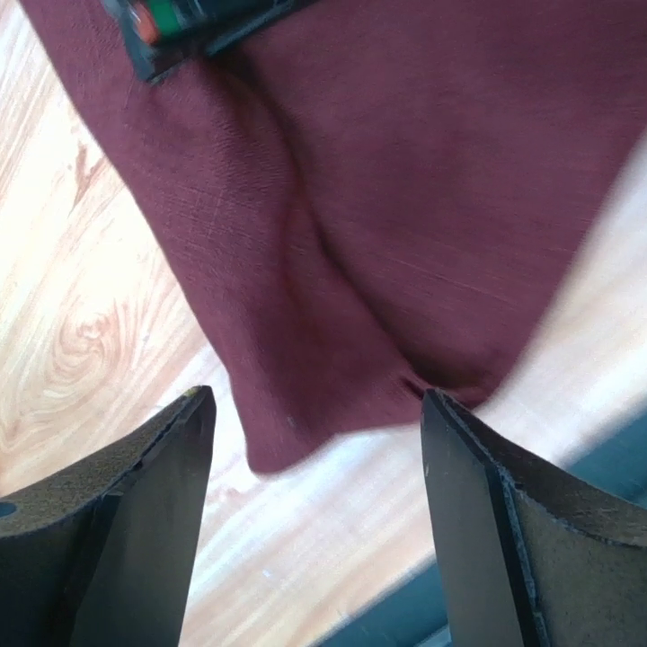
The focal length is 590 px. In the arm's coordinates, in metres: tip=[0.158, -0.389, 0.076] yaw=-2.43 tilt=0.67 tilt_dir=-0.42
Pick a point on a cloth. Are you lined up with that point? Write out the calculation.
Cloth: at (370, 164)
Spot straight below the gripper: (373, 339)
Gap right in the image: about -0.004 m
Gap up in the image: about 0.059 m
Image right, in the arm's axes = (cos(yaw), sin(yaw)) = (cos(-2.43), sin(-2.43)) = (-0.757, -0.653)
Image up, in the arm's axes = (-sin(yaw), cos(yaw)) = (0.653, -0.757)
Move = gap right * image right + gap up * image up = -0.004 * (-0.757, -0.653) + 0.059 * (0.653, -0.757) = (0.042, -0.042) m
New position = tip + move = (0.158, -0.389) + (0.042, -0.042) = (0.200, -0.431) m
Distance to move = sqrt(0.042^2 + (-0.042)^2) = 0.059 m
Lined up (within 0.02 m)? 0.059 >= 0.02, so no
